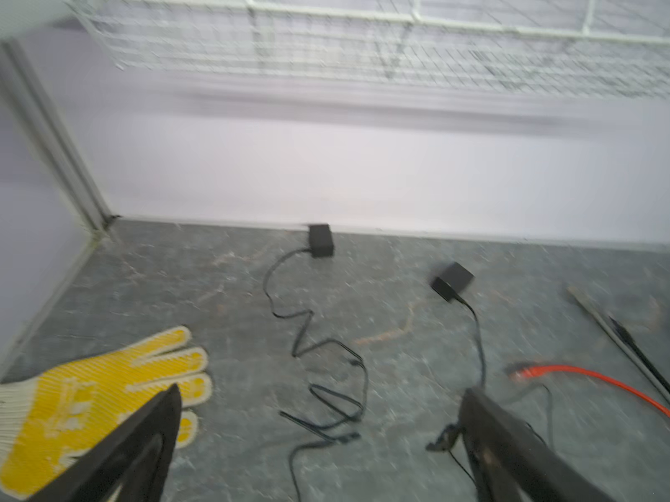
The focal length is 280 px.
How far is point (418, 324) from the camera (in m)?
0.388
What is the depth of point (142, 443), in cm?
7.7
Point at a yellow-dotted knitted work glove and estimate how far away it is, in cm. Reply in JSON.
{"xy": [27, 426], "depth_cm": 27.9}
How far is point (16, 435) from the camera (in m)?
0.274
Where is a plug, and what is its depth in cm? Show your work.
Position in the image: (320, 236)
Opposite edges: (319, 224), (322, 257)
Size in the image = √((322 − 319)² + (257 − 224)²) = 33 px
Real size ≈ 5.2 cm
Distance = focal length × real size ÷ size in the image = 280 × 5.2 ÷ 33 = 44.1 cm
